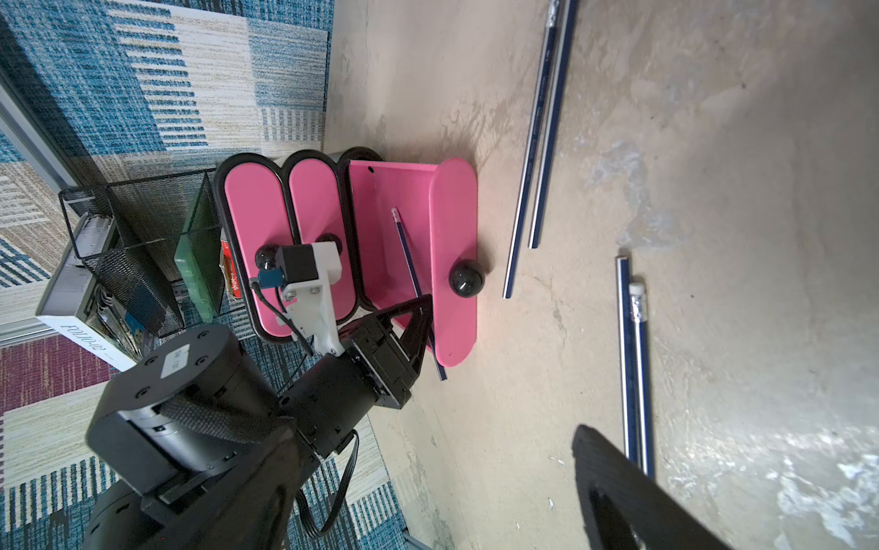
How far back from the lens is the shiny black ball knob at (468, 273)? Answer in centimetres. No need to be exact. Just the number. 25
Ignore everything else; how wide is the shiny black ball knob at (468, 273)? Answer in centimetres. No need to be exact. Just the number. 3
